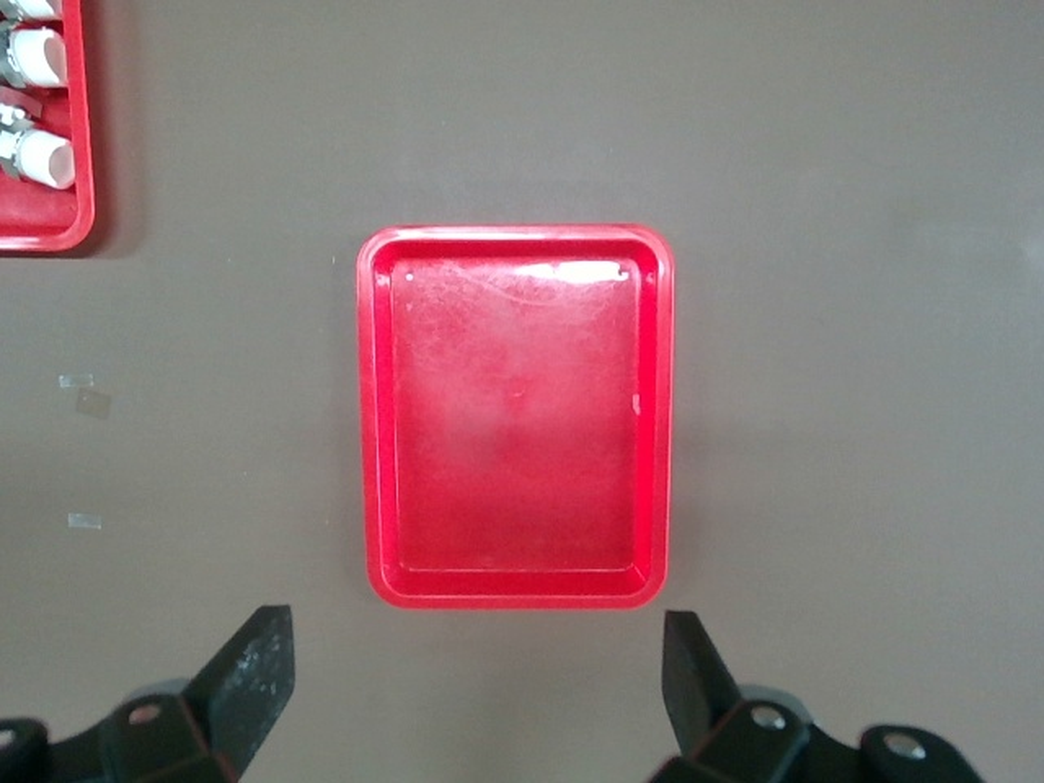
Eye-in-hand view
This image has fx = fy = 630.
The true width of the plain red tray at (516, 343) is 27 cm.
